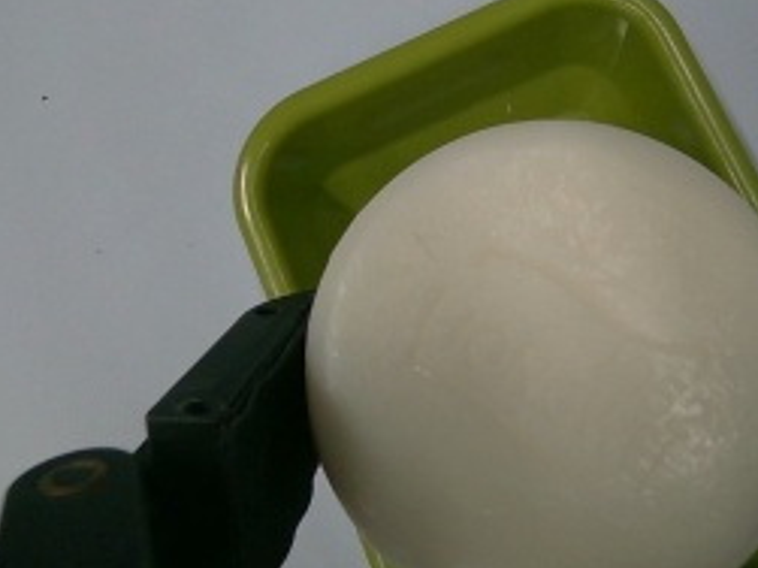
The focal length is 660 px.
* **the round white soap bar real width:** 60 mm
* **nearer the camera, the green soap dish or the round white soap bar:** The round white soap bar
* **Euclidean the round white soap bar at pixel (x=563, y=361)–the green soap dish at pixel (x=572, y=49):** 87 mm
